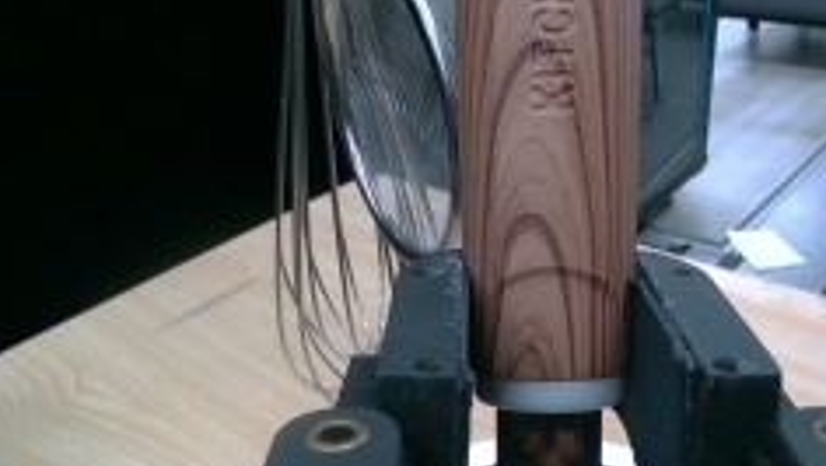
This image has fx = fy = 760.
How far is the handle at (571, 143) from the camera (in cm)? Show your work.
Actual size ~ 2.3 cm
Opposite edges: (460, 143), (638, 143)
Size in pixels = 638 - 460 = 178 px
Depth = focal length * actual size / size in pixels = 760 * 2.3 / 178 = 9.8 cm
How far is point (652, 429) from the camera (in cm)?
8.8
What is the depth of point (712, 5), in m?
2.094
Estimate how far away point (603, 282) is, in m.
0.097
